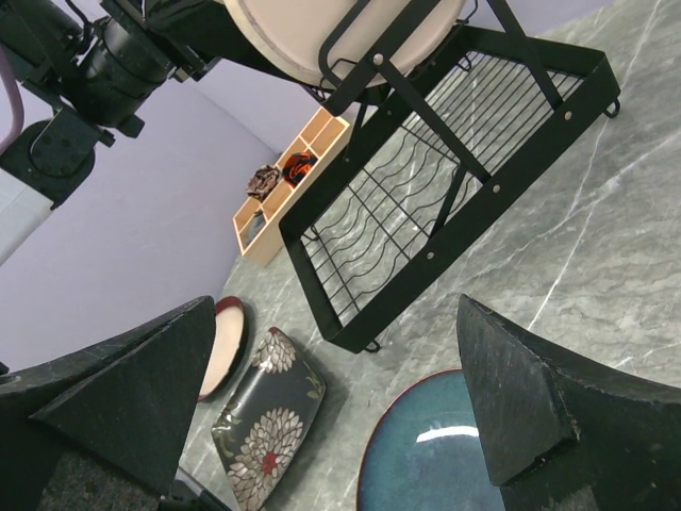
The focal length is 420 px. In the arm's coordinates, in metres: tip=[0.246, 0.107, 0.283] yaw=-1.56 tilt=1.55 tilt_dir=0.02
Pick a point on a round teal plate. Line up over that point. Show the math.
Round teal plate: at (424, 462)
Where the gripper would land: (607, 449)
Error right in the picture ≈ -0.153 m
Error up in the picture ≈ 0.012 m (as if seen from straight overhead; perspective puts the point's pixel below the landing spot)
Picture right, in the arm's axes = (cos(yaw), sin(yaw)) = (cos(-1.56), sin(-1.56)) = (0.011, -1.000)
Picture up, in the arm's axes = (-sin(yaw), cos(yaw)) = (1.000, 0.011)
Move = error right * picture right + error up * picture up = -0.153 * (0.011, -1.000) + 0.012 * (1.000, 0.011) = (0.010, 0.153) m
New position = tip + move = (0.246, 0.107) + (0.010, 0.153) = (0.256, 0.260) m
Distance to move = sqrt(0.010^2 + 0.153^2) = 0.153 m
Already lined up (within 0.02 m)? 0.153 >= 0.02, so no
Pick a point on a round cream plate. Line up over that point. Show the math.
Round cream plate: at (287, 31)
Where the gripper would land: (607, 449)
Error right in the picture ≈ -0.032 m
Error up in the picture ≈ 0.233 m
Picture right, in the arm's axes = (cos(yaw), sin(yaw)) = (cos(-1.56), sin(-1.56)) = (0.011, -1.000)
Picture up, in the arm's axes = (-sin(yaw), cos(yaw)) = (1.000, 0.011)
Move = error right * picture right + error up * picture up = -0.032 * (0.011, -1.000) + 0.233 * (1.000, 0.011) = (0.233, 0.035) m
New position = tip + move = (0.246, 0.107) + (0.233, 0.035) = (0.479, 0.142) m
Distance to move = sqrt(0.233^2 + 0.035^2) = 0.236 m
Already lined up (within 0.02 m)? 0.236 >= 0.02, so no
